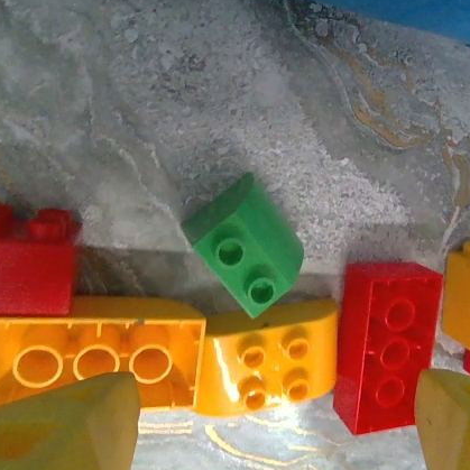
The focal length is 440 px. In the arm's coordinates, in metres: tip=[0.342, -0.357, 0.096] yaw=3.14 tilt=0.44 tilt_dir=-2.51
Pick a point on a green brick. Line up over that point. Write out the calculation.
Green brick: at (242, 236)
Where the gripper would land: (204, 288)
Error right in the image ≈ 0.007 m
Error up in the image ≈ 0.025 m
Image right, in the arm's axes = (cos(yaw), sin(yaw)) = (cos(3.14), sin(3.14)) = (-1.000, 0.002)
Image up, in the arm's axes = (-sin(yaw), cos(yaw)) = (-0.002, -1.000)
Move = error right · image right + error up · image up = 0.007 · (-1.000, 0.002) + 0.025 · (-0.002, -1.000) = (-0.007, -0.025) m
Target = tip + move = (0.342, -0.357) + (-0.007, -0.025) = (0.335, -0.382) m
Length of the move = √((-0.007)² + (-0.025)²) = 0.026 m
Lined up already (within 0.02 m)? 0.026 ≥ 0.02, so no
